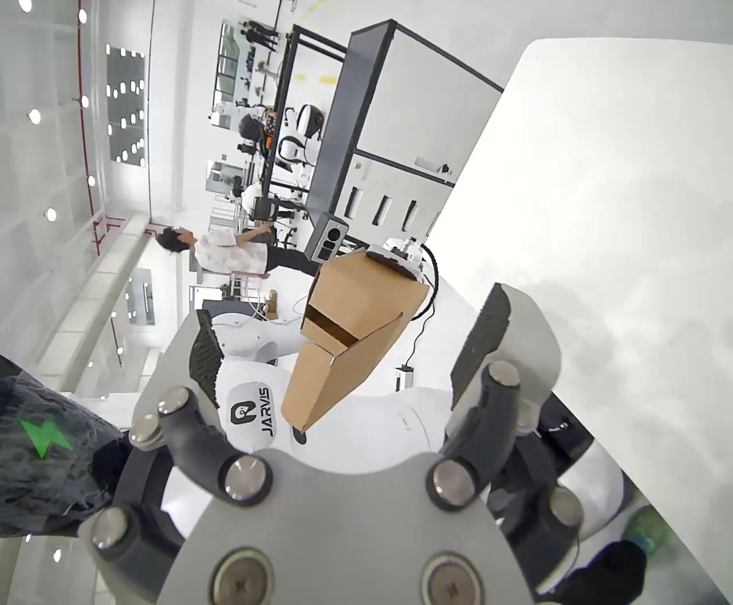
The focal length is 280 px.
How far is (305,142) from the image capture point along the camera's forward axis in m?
2.249

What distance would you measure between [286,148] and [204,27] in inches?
199.32

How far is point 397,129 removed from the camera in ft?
3.133

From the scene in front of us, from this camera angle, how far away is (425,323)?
191.0 centimetres

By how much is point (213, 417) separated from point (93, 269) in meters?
7.114

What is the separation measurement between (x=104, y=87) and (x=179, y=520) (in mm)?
7584

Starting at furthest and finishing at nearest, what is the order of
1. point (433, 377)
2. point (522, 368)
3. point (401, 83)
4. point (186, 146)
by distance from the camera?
point (186, 146), point (433, 377), point (401, 83), point (522, 368)

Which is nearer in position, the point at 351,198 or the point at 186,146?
the point at 351,198

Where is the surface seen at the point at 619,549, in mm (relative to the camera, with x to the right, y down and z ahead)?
(824, 797, 740)

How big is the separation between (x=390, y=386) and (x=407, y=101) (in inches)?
73.30

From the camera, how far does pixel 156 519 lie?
63 millimetres

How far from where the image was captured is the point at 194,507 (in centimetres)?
28.2

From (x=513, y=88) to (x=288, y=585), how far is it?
0.908m

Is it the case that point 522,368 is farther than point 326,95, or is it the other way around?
point 326,95

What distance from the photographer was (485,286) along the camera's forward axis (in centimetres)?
67.2

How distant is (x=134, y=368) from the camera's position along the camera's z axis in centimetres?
530.7

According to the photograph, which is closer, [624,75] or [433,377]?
[624,75]

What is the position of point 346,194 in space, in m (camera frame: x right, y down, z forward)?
(-0.047, -0.379, 1.043)

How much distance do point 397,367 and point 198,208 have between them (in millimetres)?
6358

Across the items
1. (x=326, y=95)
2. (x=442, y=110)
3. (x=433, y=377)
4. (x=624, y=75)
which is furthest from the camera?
(x=326, y=95)

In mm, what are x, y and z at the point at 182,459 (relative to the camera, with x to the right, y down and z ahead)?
(-43, 40, 65)

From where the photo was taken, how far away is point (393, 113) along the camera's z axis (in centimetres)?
91.7

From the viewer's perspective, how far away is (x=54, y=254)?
169.21 inches
